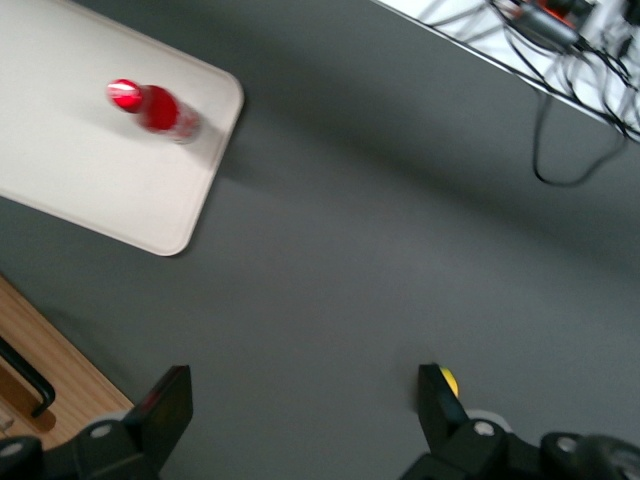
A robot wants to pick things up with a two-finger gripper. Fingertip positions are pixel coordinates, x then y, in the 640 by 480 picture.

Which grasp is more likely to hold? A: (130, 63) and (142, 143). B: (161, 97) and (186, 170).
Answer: A

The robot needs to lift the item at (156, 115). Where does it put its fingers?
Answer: [[132, 67], [144, 139]]

